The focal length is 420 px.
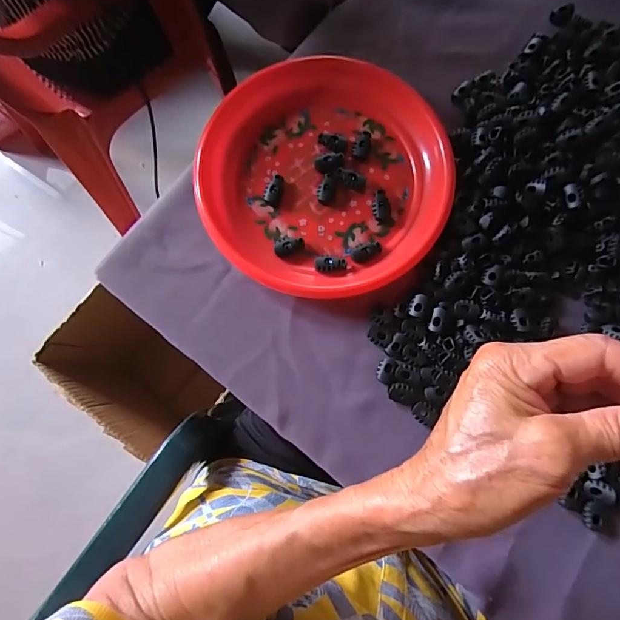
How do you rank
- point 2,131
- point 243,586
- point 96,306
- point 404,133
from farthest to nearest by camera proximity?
1. point 2,131
2. point 96,306
3. point 404,133
4. point 243,586

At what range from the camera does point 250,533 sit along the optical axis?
237 mm

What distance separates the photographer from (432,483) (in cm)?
17.8

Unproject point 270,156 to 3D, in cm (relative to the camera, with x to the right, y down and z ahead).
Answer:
(-3.8, -14.9, 40.6)

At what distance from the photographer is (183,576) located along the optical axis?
0.237m

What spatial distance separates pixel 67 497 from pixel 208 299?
2.904 feet

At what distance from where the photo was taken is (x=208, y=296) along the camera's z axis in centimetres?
38.2

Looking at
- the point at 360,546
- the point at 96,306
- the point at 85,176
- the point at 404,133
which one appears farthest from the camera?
the point at 85,176

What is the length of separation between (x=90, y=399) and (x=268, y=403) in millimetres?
402

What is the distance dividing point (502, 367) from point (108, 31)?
64.5 cm

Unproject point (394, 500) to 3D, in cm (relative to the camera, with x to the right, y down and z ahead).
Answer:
(3.8, 8.6, 18.8)

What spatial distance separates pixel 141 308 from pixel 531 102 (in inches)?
16.14

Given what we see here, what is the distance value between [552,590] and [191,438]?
0.330 meters

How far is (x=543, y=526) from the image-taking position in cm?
34.6

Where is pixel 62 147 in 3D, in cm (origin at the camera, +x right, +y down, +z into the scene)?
(-42.3, -27.8, 71.2)

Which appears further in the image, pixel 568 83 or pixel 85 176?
pixel 85 176

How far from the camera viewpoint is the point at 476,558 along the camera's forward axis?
34.1cm

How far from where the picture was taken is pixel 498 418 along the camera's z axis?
0.169 metres

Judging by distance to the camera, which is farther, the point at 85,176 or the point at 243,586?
the point at 85,176

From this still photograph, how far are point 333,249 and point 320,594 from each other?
27.5cm

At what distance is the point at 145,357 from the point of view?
0.789 metres

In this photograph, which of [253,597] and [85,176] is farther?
[85,176]

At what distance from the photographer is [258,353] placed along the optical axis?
0.373 m
